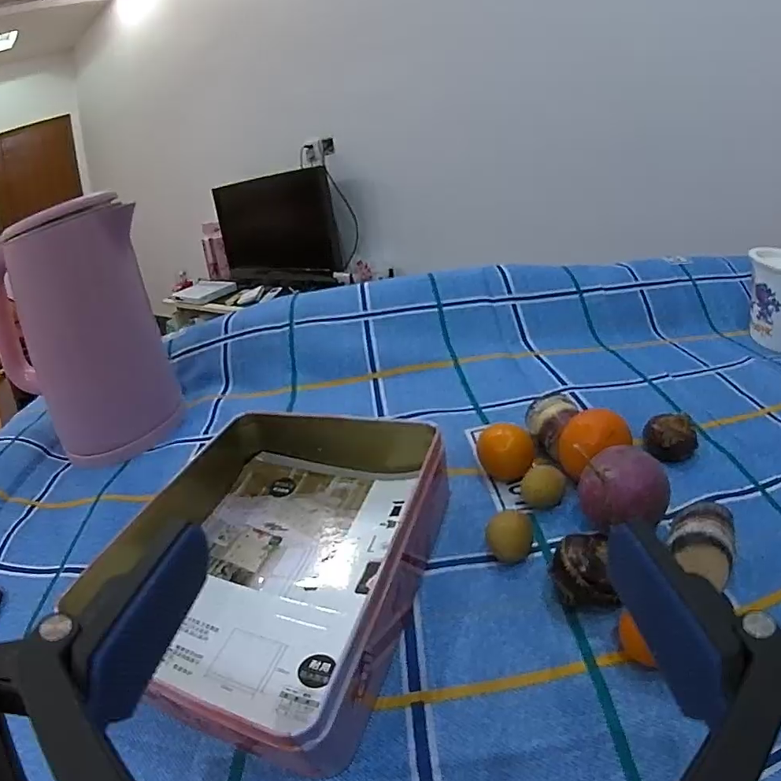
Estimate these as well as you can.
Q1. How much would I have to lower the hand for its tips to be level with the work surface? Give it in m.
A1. 0.107 meters

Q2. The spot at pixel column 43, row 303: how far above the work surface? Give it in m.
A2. 0.148 meters

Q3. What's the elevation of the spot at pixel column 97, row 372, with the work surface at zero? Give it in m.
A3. 0.077 meters

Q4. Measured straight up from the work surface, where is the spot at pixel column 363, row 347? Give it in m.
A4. 0.016 meters

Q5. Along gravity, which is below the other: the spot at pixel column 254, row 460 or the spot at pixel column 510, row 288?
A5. the spot at pixel column 254, row 460

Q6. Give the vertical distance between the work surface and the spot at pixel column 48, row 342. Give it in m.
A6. 0.115 meters

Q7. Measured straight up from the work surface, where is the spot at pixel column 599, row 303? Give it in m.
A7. 0.025 meters

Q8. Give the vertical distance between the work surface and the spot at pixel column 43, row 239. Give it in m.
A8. 0.199 meters

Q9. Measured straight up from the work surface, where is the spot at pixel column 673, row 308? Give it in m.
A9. 0.017 meters

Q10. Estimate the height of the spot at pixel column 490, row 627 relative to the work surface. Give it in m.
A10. 0.000 meters

